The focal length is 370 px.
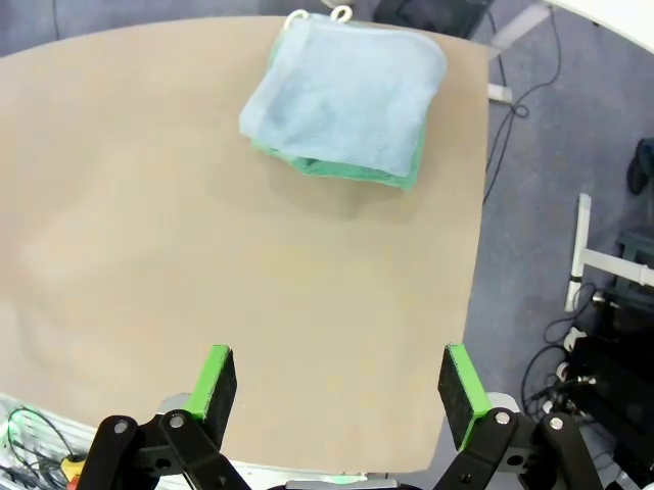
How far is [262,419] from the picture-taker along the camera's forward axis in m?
0.456

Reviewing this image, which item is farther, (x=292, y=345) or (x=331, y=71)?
(x=292, y=345)

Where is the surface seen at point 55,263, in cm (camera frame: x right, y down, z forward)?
(-38.4, 1.8, 42.0)

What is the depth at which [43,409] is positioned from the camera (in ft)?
1.504

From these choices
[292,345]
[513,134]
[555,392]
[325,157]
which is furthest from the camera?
[555,392]

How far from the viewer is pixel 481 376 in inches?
55.39

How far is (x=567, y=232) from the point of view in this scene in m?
1.316

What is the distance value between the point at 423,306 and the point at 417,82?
0.262 metres

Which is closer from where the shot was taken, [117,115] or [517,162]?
[117,115]

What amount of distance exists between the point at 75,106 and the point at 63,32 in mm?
1409

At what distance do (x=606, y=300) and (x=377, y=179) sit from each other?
1533 mm

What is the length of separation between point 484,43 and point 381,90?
118.9cm

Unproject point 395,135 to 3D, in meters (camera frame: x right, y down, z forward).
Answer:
(0.071, -0.122, 0.371)

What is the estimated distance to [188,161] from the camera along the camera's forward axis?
1.328ft

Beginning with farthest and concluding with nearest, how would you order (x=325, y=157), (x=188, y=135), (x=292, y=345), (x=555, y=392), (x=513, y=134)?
(x=555, y=392) > (x=513, y=134) > (x=292, y=345) > (x=188, y=135) > (x=325, y=157)

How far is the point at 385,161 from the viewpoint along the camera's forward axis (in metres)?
0.374

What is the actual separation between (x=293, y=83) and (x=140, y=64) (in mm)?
210

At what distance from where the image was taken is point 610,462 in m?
1.502

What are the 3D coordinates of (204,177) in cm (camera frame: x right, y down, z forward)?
(-14.4, -8.6, 40.8)

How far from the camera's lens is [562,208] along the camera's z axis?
1.300m

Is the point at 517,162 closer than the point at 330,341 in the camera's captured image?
No

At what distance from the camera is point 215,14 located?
1170 millimetres

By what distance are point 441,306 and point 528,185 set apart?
111.8 centimetres
